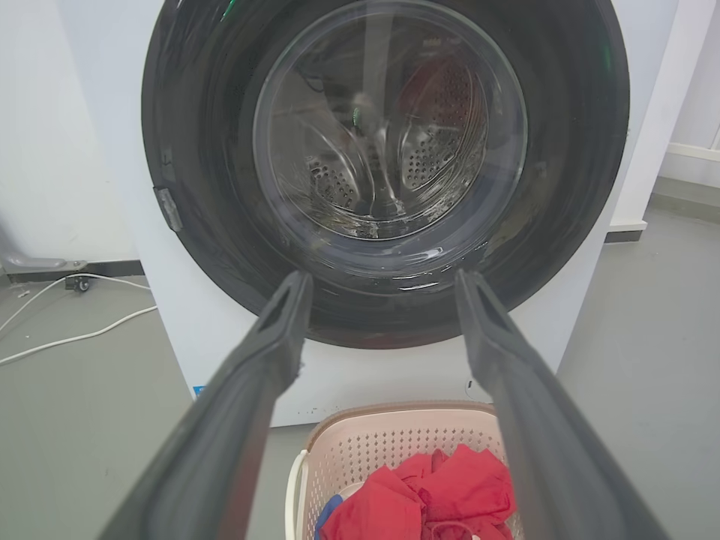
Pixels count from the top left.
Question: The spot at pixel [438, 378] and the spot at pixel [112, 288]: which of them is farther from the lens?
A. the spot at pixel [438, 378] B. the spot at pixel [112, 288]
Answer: B

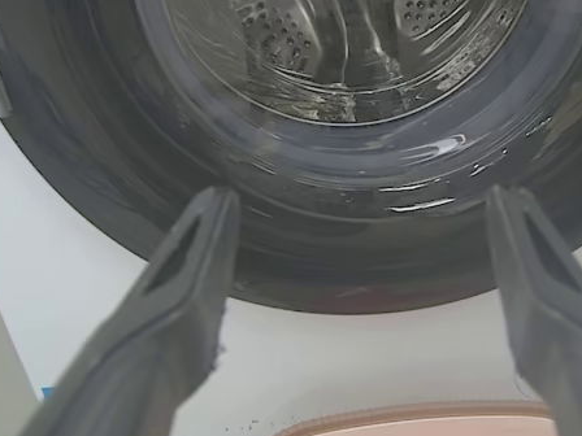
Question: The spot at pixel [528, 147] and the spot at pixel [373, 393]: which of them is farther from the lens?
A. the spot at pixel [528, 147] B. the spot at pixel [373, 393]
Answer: B

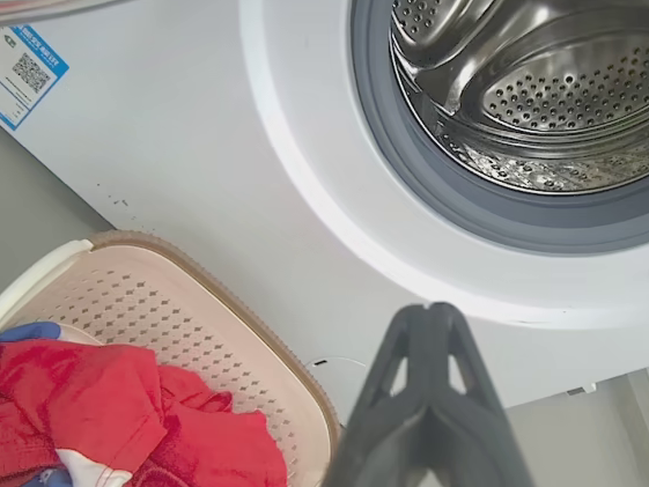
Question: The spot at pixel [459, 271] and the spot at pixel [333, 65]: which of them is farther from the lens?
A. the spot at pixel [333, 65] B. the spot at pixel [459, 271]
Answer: B

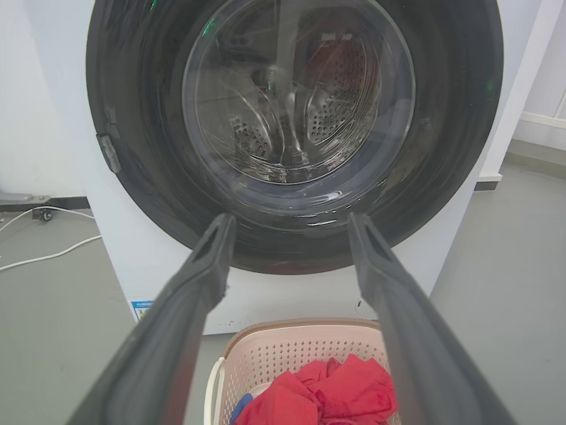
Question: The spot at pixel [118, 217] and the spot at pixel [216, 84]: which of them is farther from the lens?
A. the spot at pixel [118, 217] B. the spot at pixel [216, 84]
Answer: A

